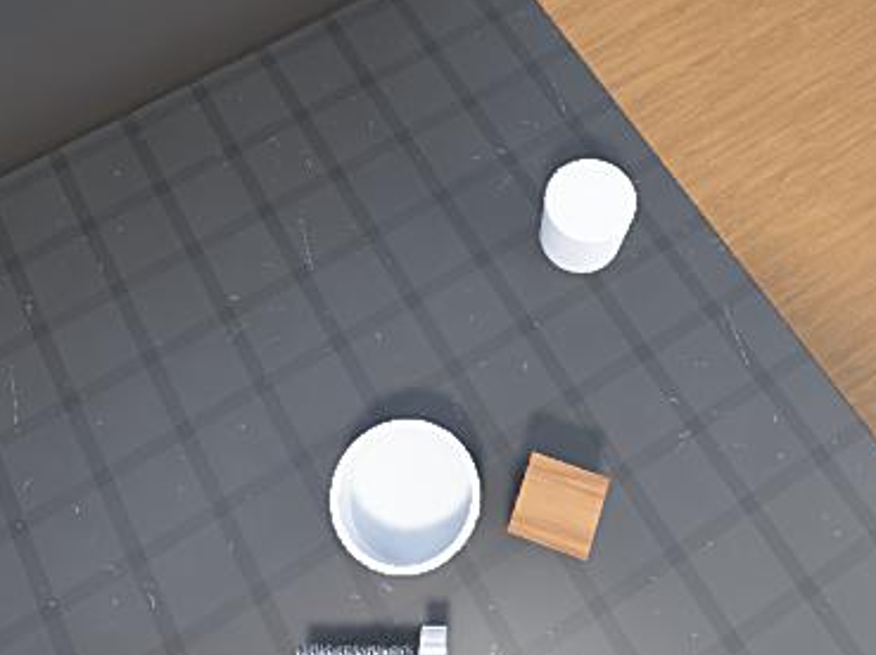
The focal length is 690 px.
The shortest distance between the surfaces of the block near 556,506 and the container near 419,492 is 1.6 cm.
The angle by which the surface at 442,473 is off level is 0°.
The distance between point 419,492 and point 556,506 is 7.9 cm.
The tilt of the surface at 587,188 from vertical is 90°.
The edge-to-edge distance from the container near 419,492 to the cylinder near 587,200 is 11.7 cm.
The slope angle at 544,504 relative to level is 0°.
